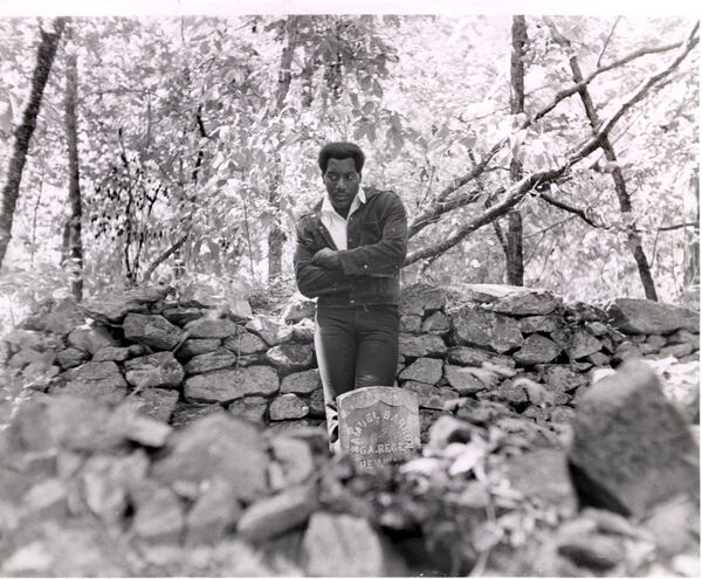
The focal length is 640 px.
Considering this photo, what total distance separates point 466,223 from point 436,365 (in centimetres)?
120

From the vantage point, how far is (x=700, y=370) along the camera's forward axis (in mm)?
2576

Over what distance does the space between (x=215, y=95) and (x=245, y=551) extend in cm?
379

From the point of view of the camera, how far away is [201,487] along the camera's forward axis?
1.93m

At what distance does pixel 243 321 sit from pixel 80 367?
1186mm

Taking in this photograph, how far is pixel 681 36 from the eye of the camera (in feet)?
12.7

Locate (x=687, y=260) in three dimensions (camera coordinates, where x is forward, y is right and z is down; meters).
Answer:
(4.14, 2.18, -0.19)

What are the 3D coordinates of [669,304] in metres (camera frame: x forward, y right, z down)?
(4.94, 2.47, 0.12)

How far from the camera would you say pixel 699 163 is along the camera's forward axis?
132 inches

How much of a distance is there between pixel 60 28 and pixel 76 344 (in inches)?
82.3

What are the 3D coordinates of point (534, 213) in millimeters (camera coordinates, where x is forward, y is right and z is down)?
(5375, 1545, -642)

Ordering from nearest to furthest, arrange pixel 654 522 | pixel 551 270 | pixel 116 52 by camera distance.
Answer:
1. pixel 654 522
2. pixel 116 52
3. pixel 551 270

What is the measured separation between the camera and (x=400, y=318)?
491cm

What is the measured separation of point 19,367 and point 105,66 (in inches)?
83.7

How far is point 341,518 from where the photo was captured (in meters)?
1.89

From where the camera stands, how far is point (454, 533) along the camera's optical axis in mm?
1936

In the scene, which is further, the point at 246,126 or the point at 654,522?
the point at 246,126

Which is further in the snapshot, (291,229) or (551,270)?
(551,270)

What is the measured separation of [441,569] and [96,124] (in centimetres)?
387

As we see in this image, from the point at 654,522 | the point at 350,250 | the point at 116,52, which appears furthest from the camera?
the point at 116,52

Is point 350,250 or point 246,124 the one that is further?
point 246,124

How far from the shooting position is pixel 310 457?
79.8 inches

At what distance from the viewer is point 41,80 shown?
398cm
